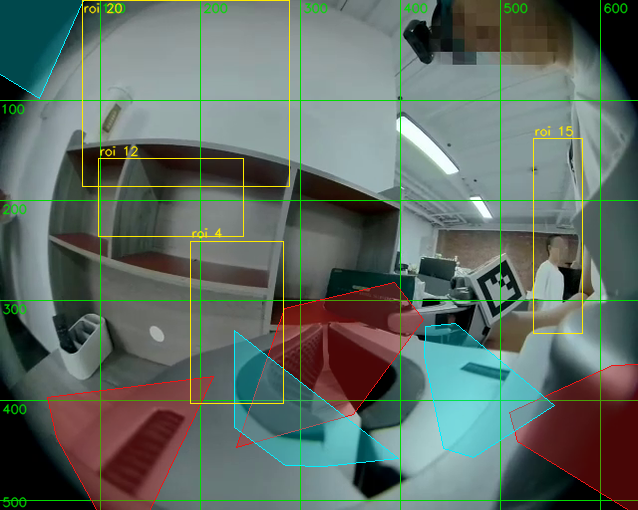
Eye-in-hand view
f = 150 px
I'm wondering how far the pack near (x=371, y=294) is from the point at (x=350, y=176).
34.6 cm.
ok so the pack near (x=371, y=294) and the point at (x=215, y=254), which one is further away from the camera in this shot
The point at (x=215, y=254).
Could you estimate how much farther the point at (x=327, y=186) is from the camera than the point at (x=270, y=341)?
21.3 cm.
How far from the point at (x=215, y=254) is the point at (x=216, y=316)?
15.7 cm.
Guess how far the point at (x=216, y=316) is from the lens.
31.8 cm.
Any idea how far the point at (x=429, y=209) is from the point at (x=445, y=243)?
117.8 cm.
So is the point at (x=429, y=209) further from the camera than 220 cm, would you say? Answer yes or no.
Yes.
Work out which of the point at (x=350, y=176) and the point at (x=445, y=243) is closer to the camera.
The point at (x=350, y=176).
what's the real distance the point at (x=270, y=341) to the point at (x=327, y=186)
28.5 cm.
